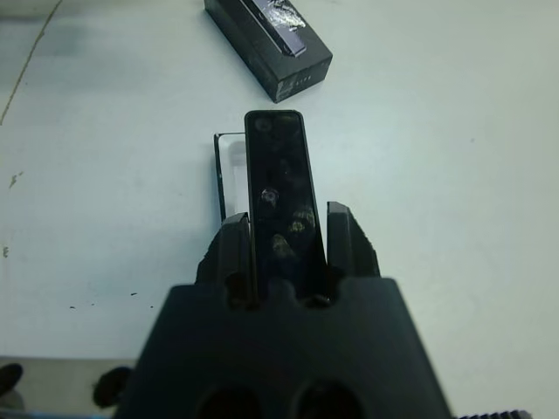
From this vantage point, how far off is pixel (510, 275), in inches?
8 in from the camera.

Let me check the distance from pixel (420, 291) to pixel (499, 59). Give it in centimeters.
Roughly 28 cm.

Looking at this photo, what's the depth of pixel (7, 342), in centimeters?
15 cm, roughly.

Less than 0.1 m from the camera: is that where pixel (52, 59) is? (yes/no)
No.

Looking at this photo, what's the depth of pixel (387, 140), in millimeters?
That's 226 mm.

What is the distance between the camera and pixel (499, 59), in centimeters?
28 cm, roughly.

